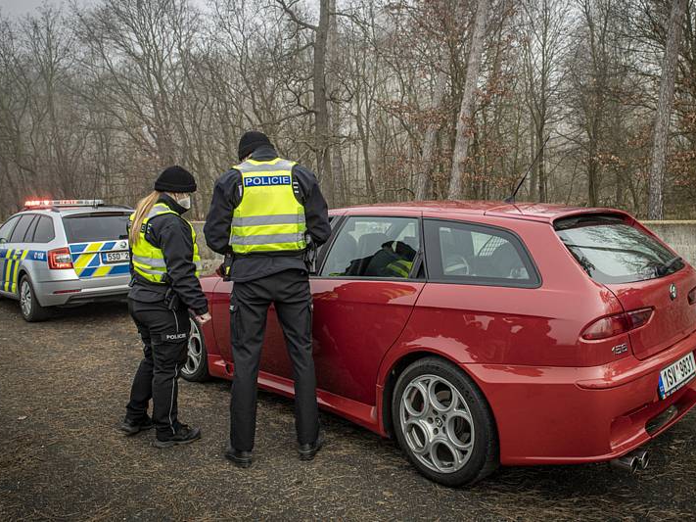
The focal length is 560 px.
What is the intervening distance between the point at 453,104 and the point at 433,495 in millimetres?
12695

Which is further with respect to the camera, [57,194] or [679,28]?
[57,194]

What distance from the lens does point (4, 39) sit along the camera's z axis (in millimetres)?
27370

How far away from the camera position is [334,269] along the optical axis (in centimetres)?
370

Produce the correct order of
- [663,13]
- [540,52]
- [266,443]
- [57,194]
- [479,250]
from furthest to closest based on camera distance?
[57,194], [540,52], [663,13], [266,443], [479,250]

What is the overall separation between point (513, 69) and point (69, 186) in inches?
841

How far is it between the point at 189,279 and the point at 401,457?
171 centimetres

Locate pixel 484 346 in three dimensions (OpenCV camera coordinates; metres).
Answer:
(0.67, 0.42, 2.75)

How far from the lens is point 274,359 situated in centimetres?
399

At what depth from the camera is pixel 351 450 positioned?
3.55 m

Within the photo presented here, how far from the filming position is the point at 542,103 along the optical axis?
21.9m

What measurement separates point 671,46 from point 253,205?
10295mm

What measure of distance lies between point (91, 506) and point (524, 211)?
9.26 ft

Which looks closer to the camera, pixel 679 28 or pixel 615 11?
pixel 679 28

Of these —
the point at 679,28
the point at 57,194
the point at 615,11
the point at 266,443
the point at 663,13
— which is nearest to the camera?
the point at 266,443

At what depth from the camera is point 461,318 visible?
112 inches

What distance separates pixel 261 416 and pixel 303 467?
2.94ft

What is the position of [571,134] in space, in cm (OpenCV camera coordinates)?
(893, -505, 2220)

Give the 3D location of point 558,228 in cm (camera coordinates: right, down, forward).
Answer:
(109, -17, 288)

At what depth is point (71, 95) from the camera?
26565 mm

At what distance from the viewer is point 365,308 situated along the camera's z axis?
3329 mm

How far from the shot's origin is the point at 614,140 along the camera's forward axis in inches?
776

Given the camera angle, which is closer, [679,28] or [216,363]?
[216,363]
